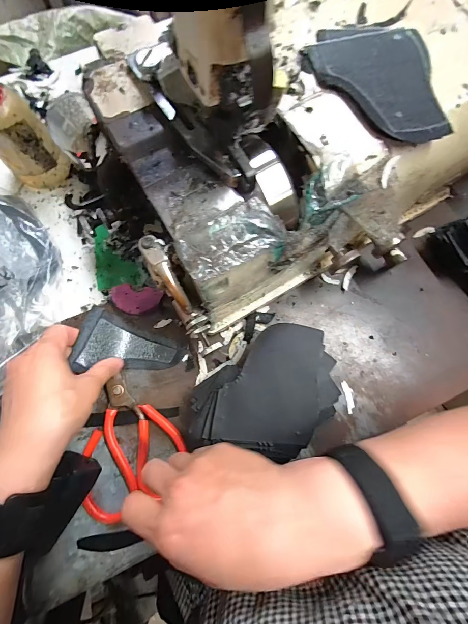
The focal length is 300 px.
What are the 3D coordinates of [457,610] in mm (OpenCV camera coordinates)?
(100, 134, 134)

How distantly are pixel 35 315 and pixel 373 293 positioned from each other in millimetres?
381

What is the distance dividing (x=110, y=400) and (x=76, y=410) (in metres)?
0.075

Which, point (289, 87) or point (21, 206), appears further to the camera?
point (21, 206)

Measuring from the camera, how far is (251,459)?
19.8 centimetres

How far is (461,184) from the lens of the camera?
40.6cm

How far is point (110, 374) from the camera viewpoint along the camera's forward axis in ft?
0.958

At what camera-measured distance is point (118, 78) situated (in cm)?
24.8

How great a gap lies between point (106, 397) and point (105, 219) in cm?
19.2

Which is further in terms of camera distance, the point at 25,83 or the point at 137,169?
the point at 25,83

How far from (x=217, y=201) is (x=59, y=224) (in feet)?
0.818

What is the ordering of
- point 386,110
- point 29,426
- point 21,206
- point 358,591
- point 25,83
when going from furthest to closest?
point 25,83
point 21,206
point 386,110
point 29,426
point 358,591

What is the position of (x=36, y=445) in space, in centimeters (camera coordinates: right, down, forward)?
(-13.8, 9.3, 20.9)

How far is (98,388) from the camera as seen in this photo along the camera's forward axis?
0.262 meters

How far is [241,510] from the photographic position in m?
0.165

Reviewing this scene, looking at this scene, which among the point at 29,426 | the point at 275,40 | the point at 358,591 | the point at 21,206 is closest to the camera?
the point at 358,591

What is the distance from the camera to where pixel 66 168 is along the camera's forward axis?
0.376m

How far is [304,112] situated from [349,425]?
30.2cm

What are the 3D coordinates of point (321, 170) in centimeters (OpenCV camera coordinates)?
(6.9, -11.1, 23.6)

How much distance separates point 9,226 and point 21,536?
26.4 cm

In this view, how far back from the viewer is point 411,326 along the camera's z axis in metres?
0.346

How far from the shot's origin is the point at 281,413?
0.899ft

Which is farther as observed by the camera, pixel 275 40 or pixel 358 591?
pixel 275 40
